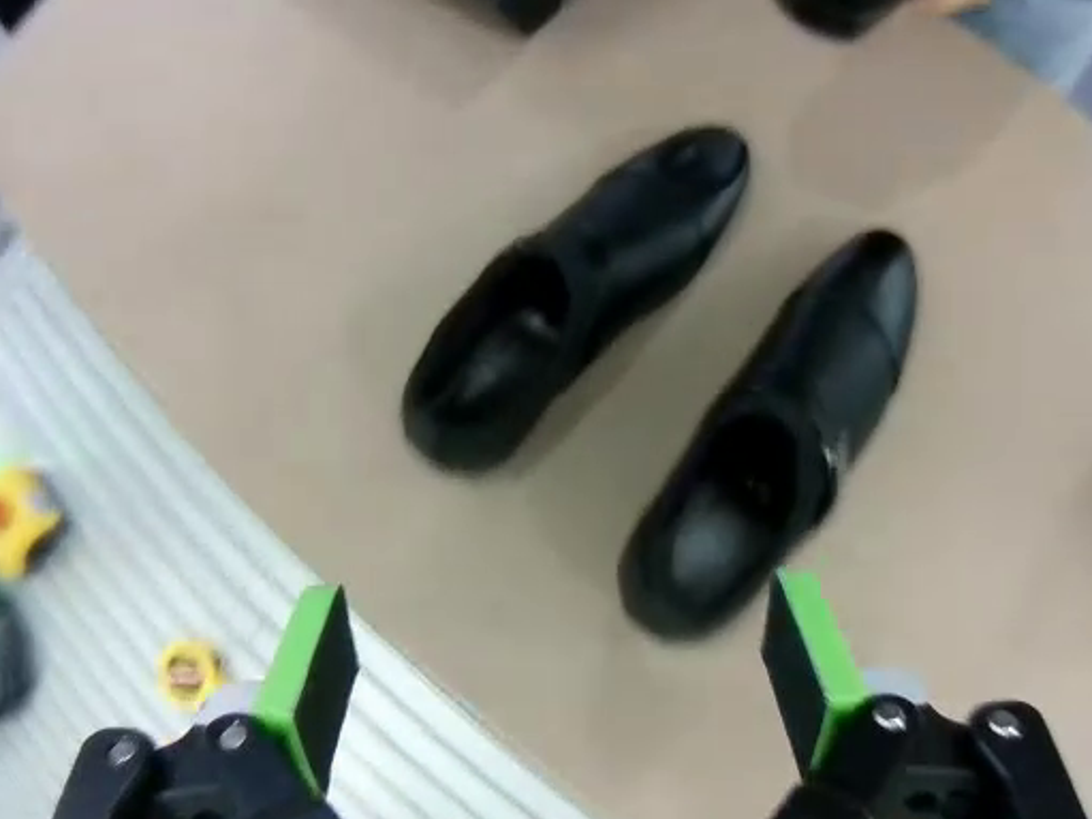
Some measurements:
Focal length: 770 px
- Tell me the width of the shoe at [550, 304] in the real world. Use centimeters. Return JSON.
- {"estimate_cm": 7.3}
